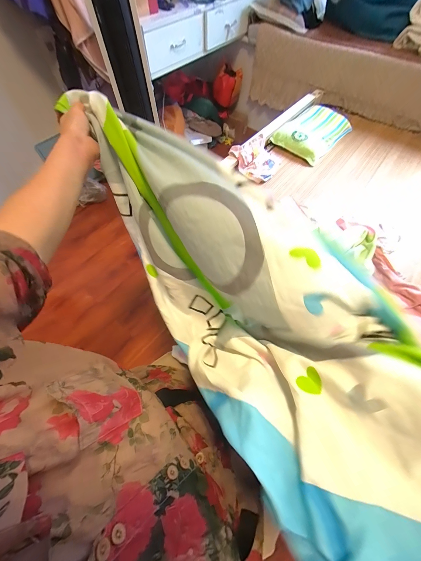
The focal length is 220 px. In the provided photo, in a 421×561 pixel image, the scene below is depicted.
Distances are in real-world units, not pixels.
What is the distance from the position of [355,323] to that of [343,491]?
181 millimetres

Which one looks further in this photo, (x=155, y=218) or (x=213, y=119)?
(x=213, y=119)

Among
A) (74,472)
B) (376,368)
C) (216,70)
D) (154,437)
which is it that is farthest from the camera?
(216,70)

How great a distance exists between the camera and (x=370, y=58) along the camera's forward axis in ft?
3.80

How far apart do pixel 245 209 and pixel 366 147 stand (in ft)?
4.38

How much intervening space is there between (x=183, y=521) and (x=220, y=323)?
11.03 inches

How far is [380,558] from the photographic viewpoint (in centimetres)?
19.1

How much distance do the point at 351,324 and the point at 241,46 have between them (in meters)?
1.99

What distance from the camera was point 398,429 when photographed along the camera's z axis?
0.727ft

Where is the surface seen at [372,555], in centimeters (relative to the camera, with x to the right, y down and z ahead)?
(14.4, 24.5, 19.3)

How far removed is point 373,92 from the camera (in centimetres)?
123.9

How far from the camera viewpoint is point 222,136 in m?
1.83

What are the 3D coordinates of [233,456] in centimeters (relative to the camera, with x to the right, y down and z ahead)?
(5.0, 37.6, 46.4)

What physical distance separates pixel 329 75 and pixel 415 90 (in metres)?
0.46

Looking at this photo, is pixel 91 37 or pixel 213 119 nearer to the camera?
pixel 91 37

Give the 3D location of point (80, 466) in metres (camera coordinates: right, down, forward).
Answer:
(-0.121, 0.172, 0.201)

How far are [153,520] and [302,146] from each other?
4.487 feet

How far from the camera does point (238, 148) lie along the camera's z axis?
99.1cm

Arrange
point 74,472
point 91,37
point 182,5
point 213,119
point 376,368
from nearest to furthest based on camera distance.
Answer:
point 74,472, point 376,368, point 91,37, point 182,5, point 213,119

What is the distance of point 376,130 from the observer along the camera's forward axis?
4.072ft

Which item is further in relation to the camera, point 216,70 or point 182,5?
point 216,70

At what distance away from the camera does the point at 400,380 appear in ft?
0.70

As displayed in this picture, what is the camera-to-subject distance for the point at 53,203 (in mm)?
360
